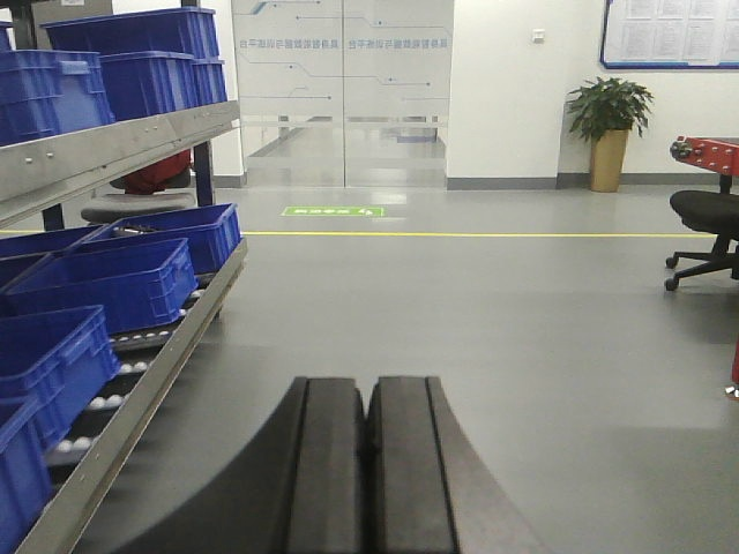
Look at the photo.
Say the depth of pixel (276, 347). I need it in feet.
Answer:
7.1
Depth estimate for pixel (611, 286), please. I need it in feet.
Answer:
9.0
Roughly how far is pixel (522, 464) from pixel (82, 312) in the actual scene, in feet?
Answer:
3.8
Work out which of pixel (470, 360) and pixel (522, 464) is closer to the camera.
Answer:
pixel (522, 464)
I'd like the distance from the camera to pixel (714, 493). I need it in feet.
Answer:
4.6
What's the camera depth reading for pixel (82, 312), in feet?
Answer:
4.3
